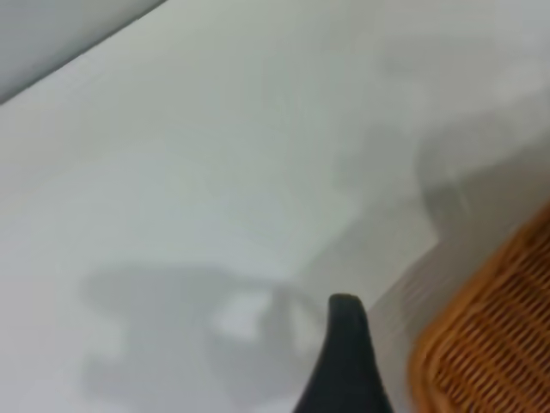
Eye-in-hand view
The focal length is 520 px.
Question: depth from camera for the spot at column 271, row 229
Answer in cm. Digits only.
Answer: 38.5

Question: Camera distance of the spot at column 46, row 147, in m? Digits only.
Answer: 0.369

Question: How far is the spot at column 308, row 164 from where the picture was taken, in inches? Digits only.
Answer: 15.7

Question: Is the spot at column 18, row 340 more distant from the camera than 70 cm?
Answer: no

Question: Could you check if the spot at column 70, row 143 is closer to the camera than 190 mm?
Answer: no

